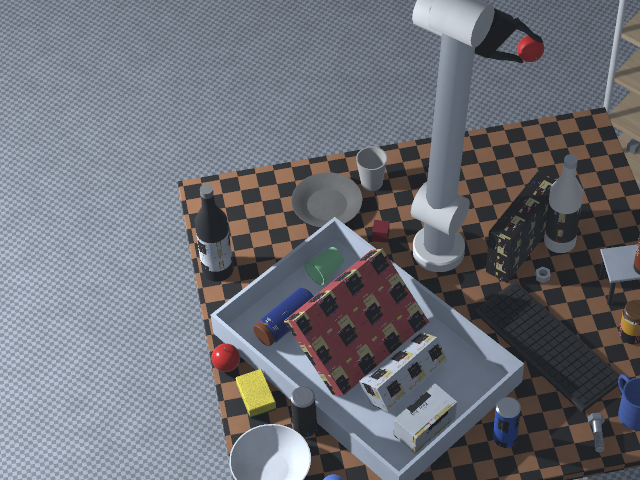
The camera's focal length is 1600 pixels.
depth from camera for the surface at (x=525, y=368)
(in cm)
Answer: 365
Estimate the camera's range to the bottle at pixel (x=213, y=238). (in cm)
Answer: 370
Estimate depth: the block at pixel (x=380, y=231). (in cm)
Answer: 386
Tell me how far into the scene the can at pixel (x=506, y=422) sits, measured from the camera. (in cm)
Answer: 343
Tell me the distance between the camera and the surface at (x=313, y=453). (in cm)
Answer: 353
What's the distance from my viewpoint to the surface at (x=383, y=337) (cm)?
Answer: 363
